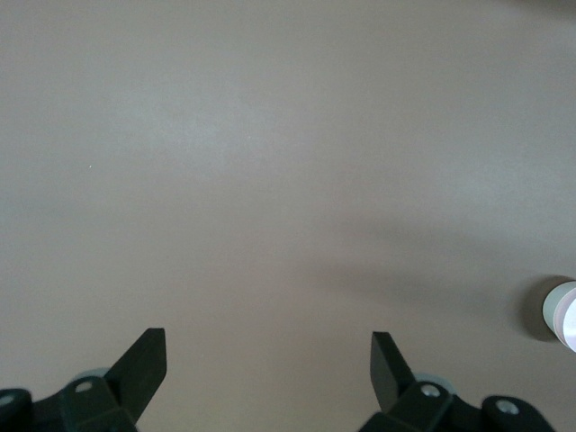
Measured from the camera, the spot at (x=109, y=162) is 0.612 m away.
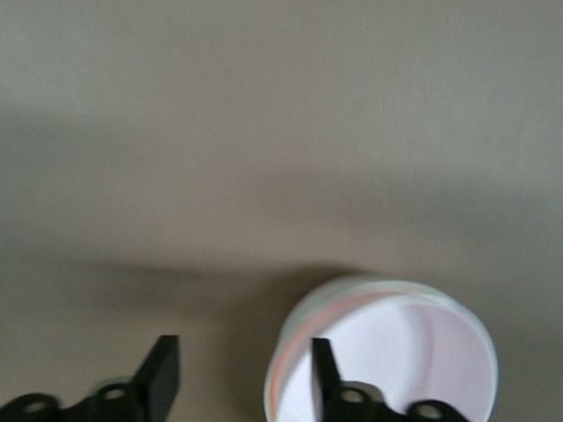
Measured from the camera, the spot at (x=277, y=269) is 0.238 m away.
